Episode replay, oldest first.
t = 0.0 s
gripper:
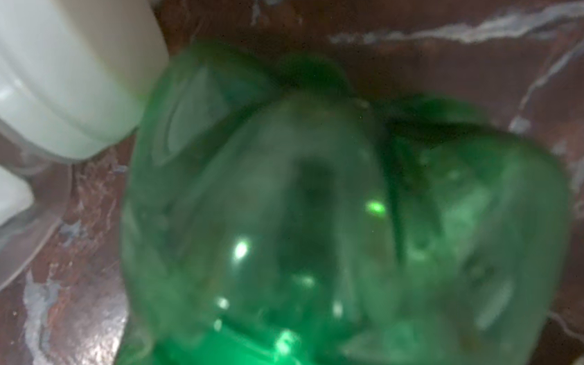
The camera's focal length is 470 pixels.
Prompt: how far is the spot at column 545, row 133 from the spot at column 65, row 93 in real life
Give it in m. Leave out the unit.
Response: 0.095

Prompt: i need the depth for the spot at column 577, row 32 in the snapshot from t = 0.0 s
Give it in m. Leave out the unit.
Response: 0.098

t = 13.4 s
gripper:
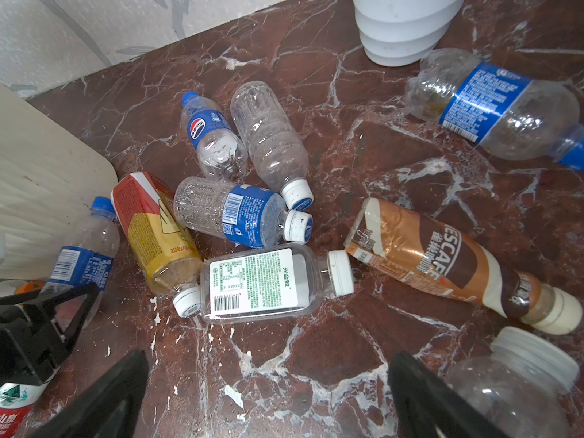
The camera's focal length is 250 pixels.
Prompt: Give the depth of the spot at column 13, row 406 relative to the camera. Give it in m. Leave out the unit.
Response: 0.230

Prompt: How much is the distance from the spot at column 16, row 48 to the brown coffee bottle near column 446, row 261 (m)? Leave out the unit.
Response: 0.875

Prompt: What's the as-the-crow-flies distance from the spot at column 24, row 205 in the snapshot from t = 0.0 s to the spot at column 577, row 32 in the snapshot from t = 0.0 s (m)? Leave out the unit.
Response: 0.113

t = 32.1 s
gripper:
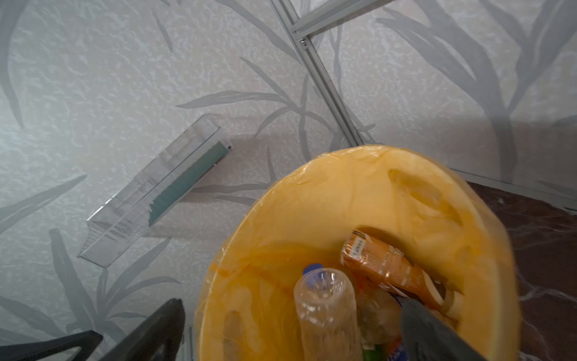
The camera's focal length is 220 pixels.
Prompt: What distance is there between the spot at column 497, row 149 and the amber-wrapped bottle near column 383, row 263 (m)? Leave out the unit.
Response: 0.312

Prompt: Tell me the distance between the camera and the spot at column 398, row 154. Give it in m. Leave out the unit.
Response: 0.214

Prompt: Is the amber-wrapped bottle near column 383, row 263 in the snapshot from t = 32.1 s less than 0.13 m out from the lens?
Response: Nope.

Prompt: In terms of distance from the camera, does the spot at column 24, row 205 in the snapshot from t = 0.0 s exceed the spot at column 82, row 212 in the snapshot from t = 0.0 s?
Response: Nope.

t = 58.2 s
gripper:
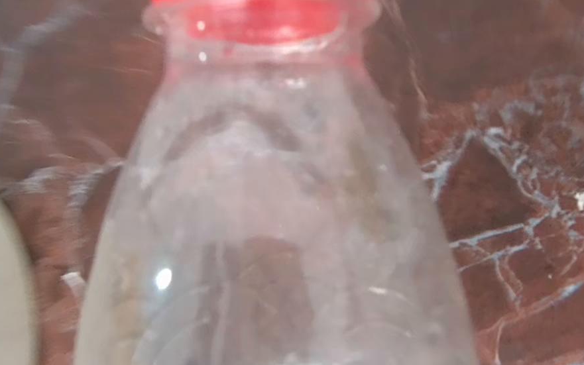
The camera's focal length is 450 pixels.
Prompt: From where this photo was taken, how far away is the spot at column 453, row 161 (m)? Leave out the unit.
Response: 0.197

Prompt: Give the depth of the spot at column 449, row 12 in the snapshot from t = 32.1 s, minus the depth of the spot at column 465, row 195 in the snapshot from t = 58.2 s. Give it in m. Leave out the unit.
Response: 0.120

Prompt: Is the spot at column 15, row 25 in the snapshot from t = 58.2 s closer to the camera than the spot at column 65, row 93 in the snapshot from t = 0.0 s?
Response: Nope.

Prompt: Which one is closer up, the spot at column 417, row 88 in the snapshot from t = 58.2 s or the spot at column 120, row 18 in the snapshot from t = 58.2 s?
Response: spot at column 417, row 88 in the snapshot from t = 58.2 s

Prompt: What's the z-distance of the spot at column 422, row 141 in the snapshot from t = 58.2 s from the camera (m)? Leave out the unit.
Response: 0.202

